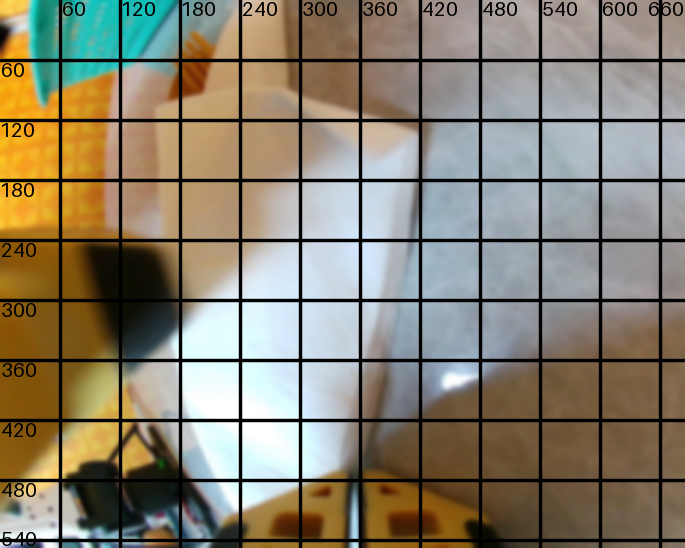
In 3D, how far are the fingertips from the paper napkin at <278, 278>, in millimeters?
56 millimetres
